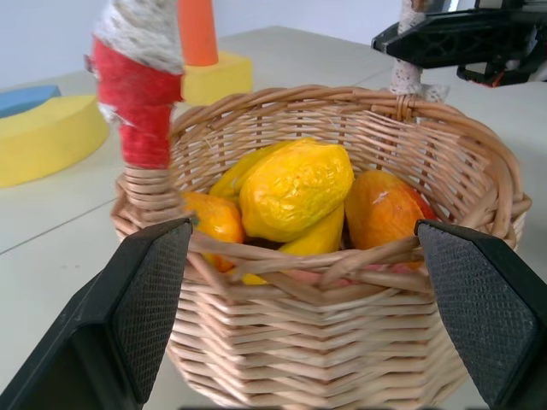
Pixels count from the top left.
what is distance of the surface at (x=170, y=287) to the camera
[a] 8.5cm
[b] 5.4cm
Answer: [a] 8.5cm
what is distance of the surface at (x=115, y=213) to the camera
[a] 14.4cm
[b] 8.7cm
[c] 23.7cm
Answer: [a] 14.4cm
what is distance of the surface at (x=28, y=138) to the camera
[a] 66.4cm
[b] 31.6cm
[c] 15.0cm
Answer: [b] 31.6cm
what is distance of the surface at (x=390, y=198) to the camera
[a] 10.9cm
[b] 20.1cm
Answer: [b] 20.1cm
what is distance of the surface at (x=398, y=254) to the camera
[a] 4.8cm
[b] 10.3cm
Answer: [b] 10.3cm
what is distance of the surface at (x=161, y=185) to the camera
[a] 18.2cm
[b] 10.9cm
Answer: [b] 10.9cm
